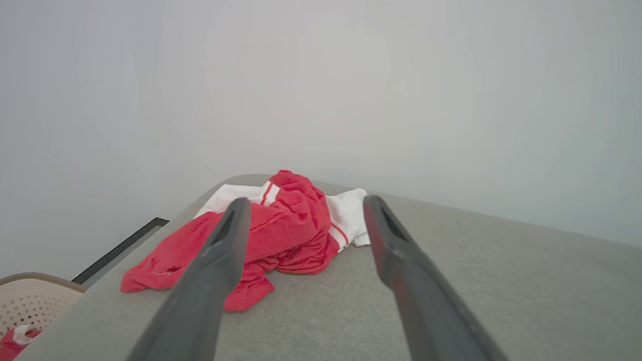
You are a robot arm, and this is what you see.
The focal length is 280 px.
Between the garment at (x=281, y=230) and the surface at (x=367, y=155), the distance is 396 millimeters.
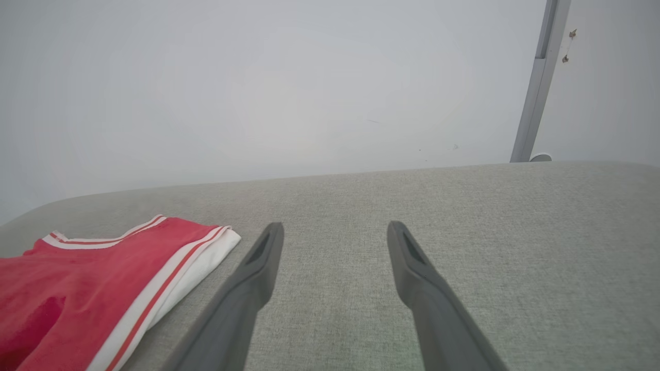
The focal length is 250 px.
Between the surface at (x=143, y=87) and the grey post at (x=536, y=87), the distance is 724 millimeters.
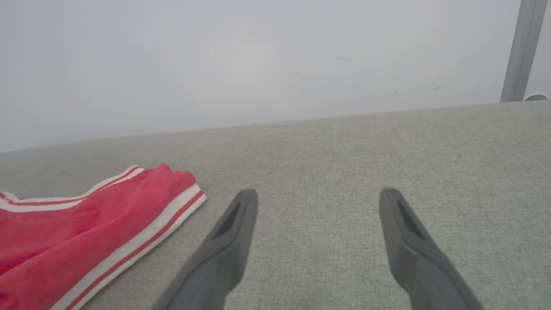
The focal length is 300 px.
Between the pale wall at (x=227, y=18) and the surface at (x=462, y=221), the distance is 404 millimeters.
